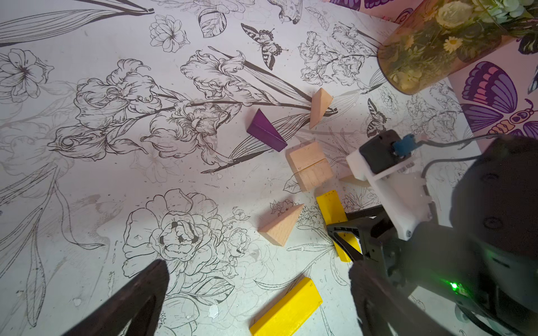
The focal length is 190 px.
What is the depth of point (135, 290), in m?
0.073
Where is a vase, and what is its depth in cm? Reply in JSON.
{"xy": [449, 33], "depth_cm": 34.5}
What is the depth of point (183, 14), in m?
0.306
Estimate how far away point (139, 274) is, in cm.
8.0
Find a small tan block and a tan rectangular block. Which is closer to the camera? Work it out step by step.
Small tan block: at (275, 231), depth ≈ 22.6 cm
Tan rectangular block: at (311, 177), depth ≈ 28.4 cm
Compare the depths: 22.6 < 28.4
Answer: small tan block
